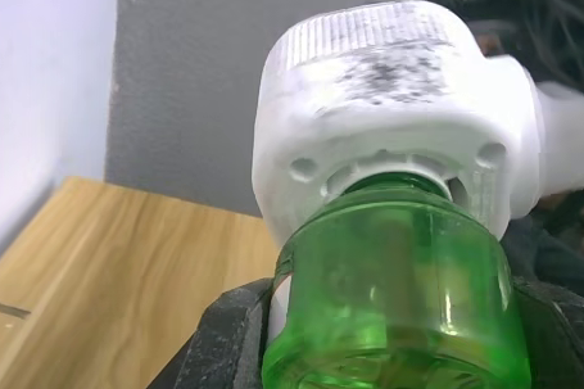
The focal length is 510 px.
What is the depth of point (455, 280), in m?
0.074
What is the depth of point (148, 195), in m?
0.573
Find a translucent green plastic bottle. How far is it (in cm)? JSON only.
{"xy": [401, 351], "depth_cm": 6.7}
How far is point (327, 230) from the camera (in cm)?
7.9
